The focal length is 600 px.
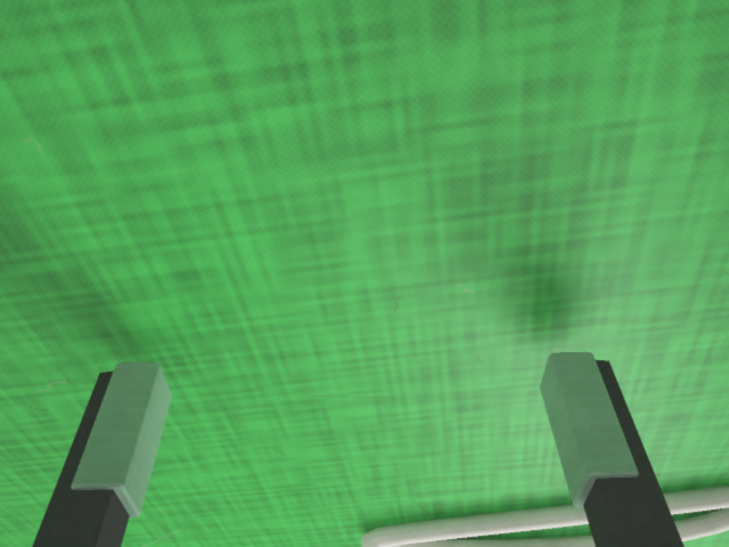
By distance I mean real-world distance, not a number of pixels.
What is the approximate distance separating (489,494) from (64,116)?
0.169 meters

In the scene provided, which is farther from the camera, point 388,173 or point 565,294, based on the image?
point 565,294

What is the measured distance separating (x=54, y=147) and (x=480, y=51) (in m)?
0.078

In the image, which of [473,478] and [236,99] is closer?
[236,99]

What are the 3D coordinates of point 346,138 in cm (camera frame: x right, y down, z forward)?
(-0.3, -2.5, 10.9)

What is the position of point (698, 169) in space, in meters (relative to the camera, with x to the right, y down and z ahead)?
(0.064, -0.020, 0.115)

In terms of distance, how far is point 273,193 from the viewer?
11.7 cm

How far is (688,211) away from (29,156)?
12.9cm

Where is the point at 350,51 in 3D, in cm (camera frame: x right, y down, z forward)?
(-0.2, -3.6, 9.8)

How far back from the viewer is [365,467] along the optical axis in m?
0.188

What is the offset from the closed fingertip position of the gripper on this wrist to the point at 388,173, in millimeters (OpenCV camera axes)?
(7, -43, -30)

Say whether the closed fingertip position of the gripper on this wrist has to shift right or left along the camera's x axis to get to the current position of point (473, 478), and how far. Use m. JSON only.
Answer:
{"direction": "right", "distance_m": 0.037}

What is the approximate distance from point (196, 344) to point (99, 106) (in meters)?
0.063

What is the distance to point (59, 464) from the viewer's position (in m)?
0.183

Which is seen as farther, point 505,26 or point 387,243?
point 387,243

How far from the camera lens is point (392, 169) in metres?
0.114

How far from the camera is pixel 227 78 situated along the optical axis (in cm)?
10.1

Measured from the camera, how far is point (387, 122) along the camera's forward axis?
10.7cm

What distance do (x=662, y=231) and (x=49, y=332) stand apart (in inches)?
5.53

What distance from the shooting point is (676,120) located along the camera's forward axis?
0.108 m

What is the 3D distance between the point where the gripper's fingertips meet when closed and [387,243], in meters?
0.036

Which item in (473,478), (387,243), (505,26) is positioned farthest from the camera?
(473,478)

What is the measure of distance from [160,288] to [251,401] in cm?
4.6

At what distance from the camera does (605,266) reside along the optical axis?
0.132 meters

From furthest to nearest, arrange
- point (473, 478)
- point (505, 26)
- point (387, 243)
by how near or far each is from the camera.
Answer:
point (473, 478) → point (387, 243) → point (505, 26)

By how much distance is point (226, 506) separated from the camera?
20.3 cm
